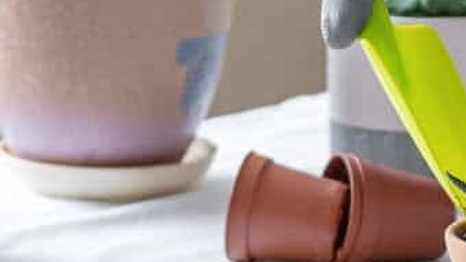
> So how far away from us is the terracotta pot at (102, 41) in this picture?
about 1.40 meters
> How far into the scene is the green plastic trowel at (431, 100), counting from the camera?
about 1.14 meters
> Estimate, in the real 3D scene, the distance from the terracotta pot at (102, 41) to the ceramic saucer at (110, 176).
about 0.08 meters
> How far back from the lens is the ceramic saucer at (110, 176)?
about 1.40 meters
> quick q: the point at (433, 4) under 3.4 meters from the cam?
yep
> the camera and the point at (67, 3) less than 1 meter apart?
nope
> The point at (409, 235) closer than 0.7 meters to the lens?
nope
